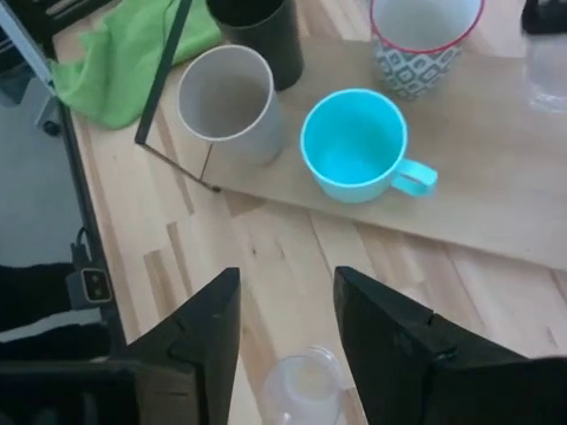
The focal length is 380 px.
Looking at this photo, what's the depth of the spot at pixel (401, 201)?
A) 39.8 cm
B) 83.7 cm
A

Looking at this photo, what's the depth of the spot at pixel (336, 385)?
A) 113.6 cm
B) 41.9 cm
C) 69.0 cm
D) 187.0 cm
B

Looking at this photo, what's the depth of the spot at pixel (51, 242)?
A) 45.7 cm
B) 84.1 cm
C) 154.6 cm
C

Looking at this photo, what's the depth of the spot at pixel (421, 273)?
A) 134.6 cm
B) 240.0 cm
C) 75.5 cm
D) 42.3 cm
D

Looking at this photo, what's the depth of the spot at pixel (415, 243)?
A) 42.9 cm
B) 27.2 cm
A

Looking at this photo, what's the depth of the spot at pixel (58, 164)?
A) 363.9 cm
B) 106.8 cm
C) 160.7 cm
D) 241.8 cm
C

